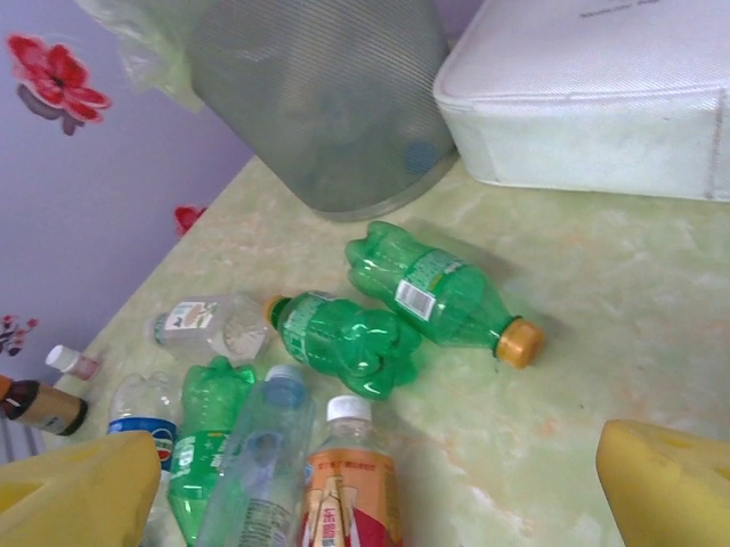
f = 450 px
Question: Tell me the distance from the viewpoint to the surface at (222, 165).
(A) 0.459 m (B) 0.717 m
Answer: (B) 0.717 m

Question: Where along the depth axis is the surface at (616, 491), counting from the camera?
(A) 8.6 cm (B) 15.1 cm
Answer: (A) 8.6 cm

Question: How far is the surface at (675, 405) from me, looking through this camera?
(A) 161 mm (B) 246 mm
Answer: (B) 246 mm

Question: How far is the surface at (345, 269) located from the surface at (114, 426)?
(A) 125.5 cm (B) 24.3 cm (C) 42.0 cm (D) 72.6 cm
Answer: (B) 24.3 cm

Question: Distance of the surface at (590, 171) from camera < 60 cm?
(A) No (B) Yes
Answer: (B) Yes

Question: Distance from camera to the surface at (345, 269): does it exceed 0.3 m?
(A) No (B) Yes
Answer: (B) Yes

